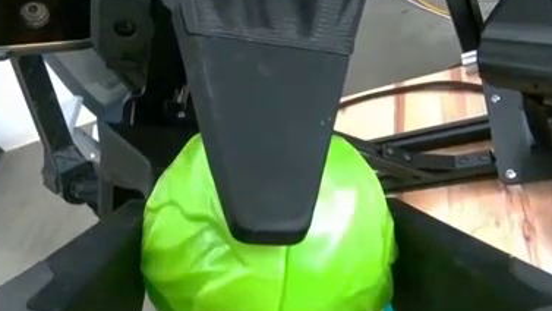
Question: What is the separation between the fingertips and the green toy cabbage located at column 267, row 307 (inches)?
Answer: Approximately 1.1 inches

